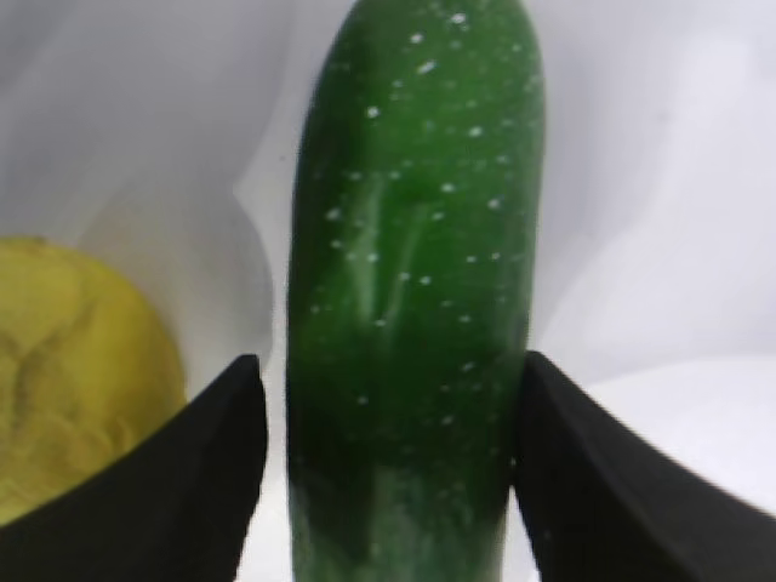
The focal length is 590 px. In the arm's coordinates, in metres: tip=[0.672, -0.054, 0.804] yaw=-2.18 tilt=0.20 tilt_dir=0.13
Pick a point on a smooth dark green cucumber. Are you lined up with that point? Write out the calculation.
Smooth dark green cucumber: at (412, 304)
Spot straight below the gripper: (384, 393)
Offset right in the image ≈ 0.006 m
Offset up in the image ≈ 0.028 m
Image right, in the arm's axes = (cos(yaw), sin(yaw)) = (cos(-2.18), sin(-2.18)) = (-0.572, -0.820)
Image up, in the arm's axes = (-sin(yaw), cos(yaw)) = (0.820, -0.572)
Move = offset right × image right + offset up × image up = 0.006 × (-0.572, -0.820) + 0.028 × (0.820, -0.572) = (0.020, -0.021) m
New position = tip + move = (0.672, -0.054) + (0.020, -0.021) = (0.692, -0.075) m
Distance to move = √(0.020² + (-0.021)²) = 0.029 m
Lined up (within 0.02 m)? 0.029 ≥ 0.02, so no
